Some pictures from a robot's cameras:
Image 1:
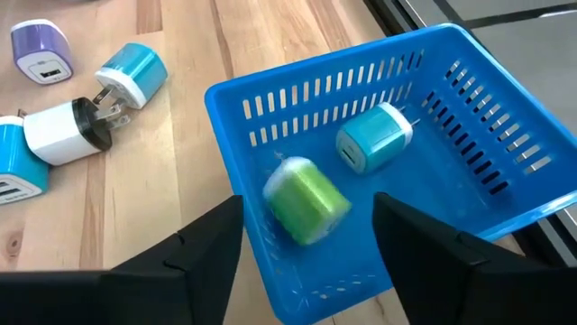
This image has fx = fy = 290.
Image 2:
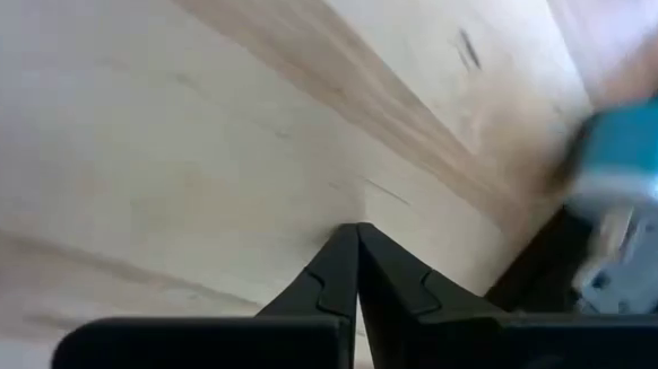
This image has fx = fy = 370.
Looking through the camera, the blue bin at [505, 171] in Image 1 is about 15.9 cm away.
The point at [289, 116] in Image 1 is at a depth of 17.9 cm.
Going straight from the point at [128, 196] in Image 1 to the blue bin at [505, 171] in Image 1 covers 21.9 cm.
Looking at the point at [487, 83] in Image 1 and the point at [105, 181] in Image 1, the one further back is the point at [105, 181] in Image 1.
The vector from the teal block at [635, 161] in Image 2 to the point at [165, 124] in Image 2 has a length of 15.9 cm.
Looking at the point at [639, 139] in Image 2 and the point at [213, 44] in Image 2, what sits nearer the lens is the point at [213, 44] in Image 2.
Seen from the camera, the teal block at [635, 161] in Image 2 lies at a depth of 13.5 cm.
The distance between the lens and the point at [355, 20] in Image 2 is 9.1 cm.
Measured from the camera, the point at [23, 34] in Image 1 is 20.5 cm away.
